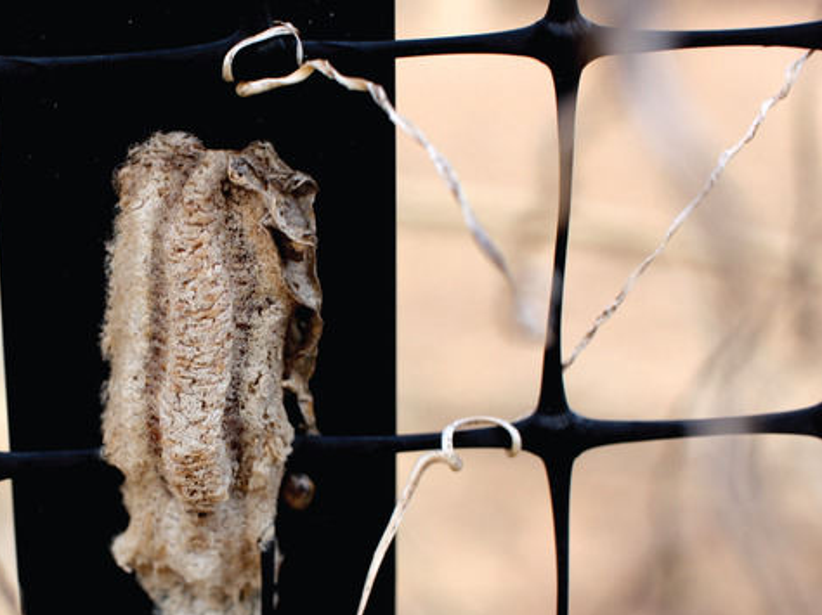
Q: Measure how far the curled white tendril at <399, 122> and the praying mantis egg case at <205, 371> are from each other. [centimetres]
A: 4.0
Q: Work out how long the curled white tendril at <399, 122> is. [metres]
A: 0.049
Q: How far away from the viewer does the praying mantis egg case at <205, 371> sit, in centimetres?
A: 17.1
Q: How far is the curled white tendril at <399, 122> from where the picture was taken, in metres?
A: 0.160
